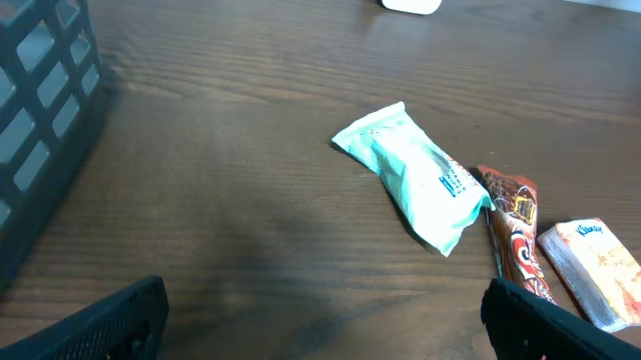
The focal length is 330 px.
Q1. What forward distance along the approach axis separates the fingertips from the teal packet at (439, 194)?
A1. roughly 5.1 in

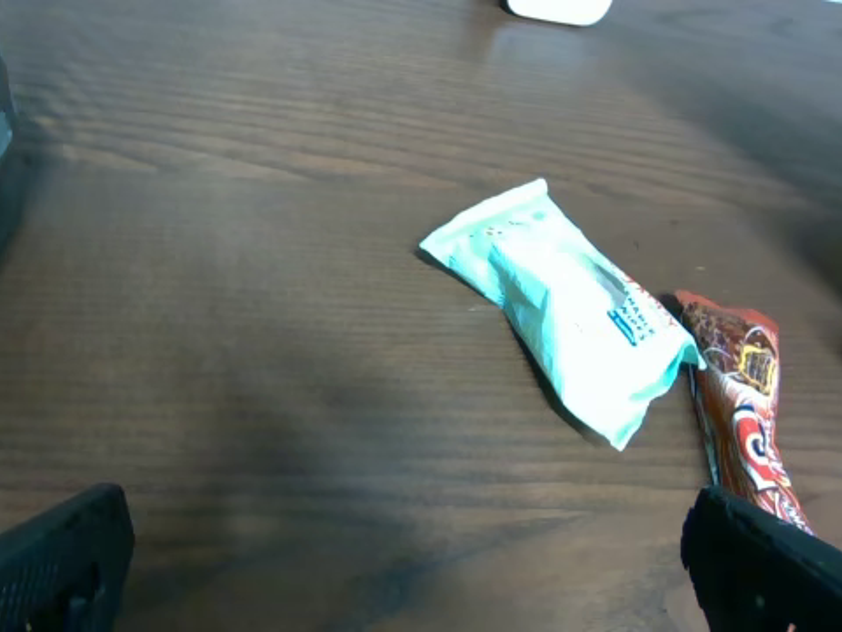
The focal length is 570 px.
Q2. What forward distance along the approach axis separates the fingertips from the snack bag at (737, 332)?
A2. roughly 6.1 in

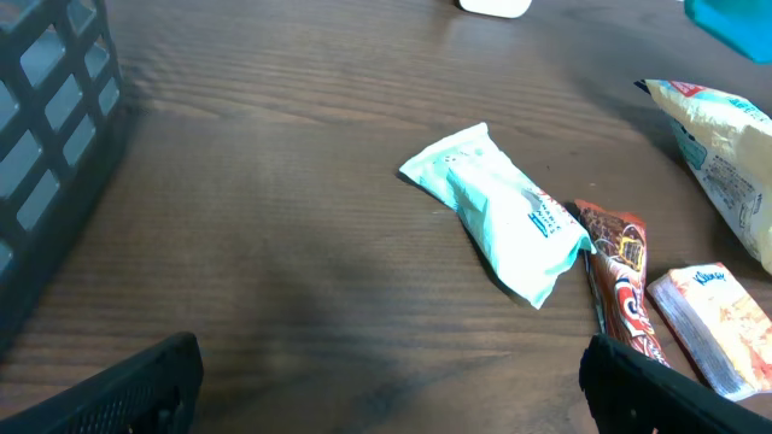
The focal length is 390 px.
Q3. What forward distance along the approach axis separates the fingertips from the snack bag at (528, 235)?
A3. roughly 5.1 in

